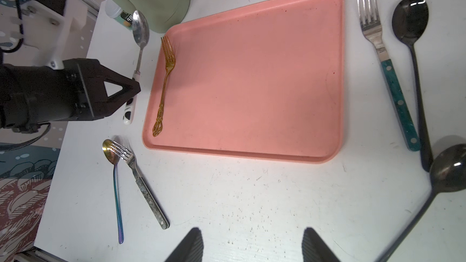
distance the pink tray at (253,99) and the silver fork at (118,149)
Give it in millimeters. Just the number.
320
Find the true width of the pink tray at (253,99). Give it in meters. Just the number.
0.273
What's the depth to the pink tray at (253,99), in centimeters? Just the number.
31.4
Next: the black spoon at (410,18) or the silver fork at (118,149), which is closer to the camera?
black spoon
